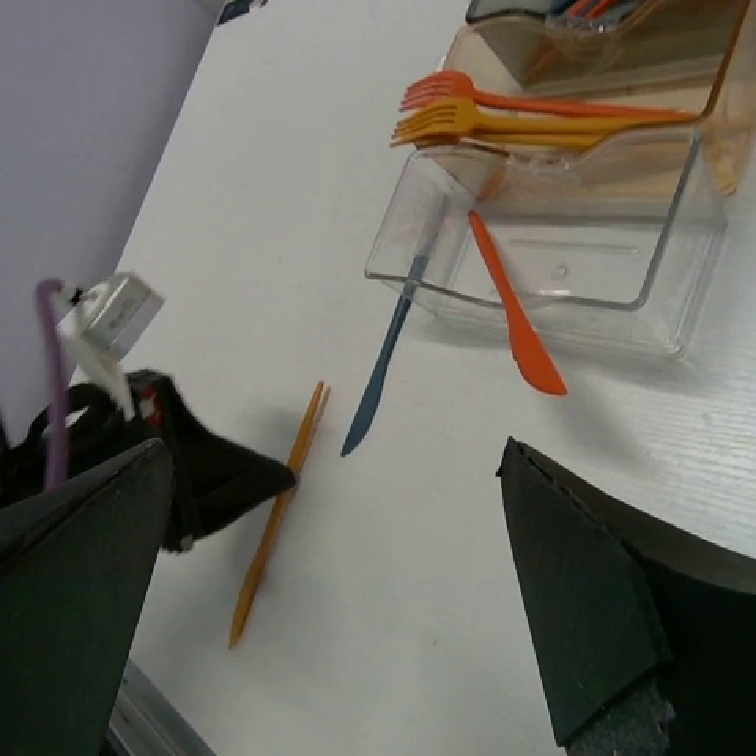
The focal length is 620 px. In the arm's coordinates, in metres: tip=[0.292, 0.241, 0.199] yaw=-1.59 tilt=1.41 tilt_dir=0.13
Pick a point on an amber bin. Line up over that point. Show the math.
Amber bin: at (696, 55)
Going straight down, the gripper lands at: (613, 566)
Offset right in the image ≈ 0.093 m
Offset up in the image ≈ 0.244 m
Image right, in the arm's axes = (cos(yaw), sin(yaw)) = (cos(-1.59), sin(-1.59)) = (-0.019, -1.000)
Image up, in the arm's axes = (-sin(yaw), cos(yaw)) = (1.000, -0.019)
Move = offset right * image right + offset up * image up = 0.093 * (-0.019, -1.000) + 0.244 * (1.000, -0.019) = (0.242, -0.098) m
Target = tip + move = (0.292, 0.241) + (0.242, -0.098) = (0.534, 0.143) m
Length of the move = sqrt(0.242^2 + (-0.098)^2) = 0.261 m
Lined up already (within 0.02 m)? 0.261 >= 0.02, so no
